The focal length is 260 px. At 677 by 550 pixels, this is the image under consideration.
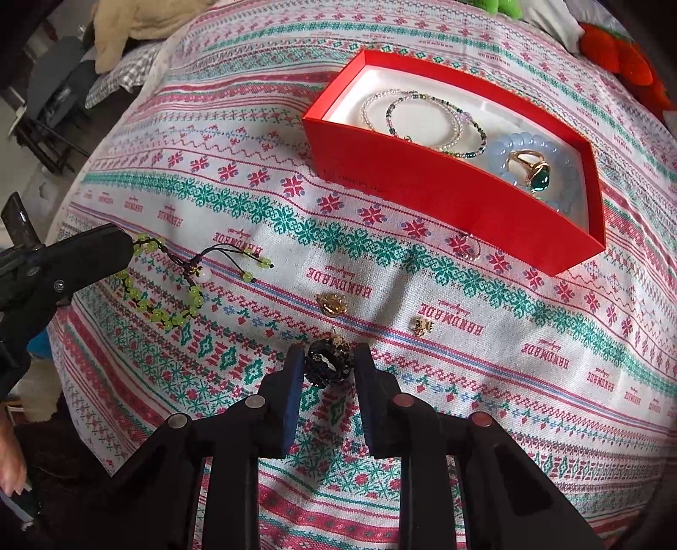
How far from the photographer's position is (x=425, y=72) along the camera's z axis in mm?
127

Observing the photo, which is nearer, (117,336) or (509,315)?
(509,315)

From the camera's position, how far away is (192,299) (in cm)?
15.3

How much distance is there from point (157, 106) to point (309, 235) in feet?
0.943

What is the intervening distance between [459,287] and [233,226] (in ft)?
0.474

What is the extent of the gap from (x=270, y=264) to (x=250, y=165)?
82mm

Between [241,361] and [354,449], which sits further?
[241,361]

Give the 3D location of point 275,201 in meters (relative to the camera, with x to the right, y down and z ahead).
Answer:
(-0.035, -0.053, 0.155)

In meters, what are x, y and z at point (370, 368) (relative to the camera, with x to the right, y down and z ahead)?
(0.015, 0.032, 0.096)

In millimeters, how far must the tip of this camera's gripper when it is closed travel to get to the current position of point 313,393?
26

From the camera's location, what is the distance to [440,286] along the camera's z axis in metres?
0.136

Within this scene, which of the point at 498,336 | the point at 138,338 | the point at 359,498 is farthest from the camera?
the point at 138,338

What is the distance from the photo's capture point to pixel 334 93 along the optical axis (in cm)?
12.7

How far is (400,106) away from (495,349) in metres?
0.159

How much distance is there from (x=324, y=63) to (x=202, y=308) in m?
0.240

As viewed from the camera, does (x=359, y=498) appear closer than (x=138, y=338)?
Yes

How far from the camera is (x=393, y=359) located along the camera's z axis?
0.131m

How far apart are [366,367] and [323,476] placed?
7.2cm

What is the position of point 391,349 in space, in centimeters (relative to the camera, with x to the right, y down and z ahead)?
(3.2, 3.4, 13.3)

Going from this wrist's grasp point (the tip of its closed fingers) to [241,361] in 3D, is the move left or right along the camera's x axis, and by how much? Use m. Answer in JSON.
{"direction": "left", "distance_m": 0.053}

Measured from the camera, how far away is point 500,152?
0.367ft

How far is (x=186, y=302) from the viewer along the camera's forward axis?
153 millimetres

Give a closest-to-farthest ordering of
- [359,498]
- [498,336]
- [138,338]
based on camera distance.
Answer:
[359,498]
[498,336]
[138,338]

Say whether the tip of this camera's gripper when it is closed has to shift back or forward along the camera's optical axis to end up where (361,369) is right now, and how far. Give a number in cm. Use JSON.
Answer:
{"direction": "back", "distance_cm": 3.4}

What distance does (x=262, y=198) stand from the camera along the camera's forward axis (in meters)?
0.157

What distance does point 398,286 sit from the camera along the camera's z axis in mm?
139

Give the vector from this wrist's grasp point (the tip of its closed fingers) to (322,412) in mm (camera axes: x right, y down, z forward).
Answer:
(-6, 33, 1)
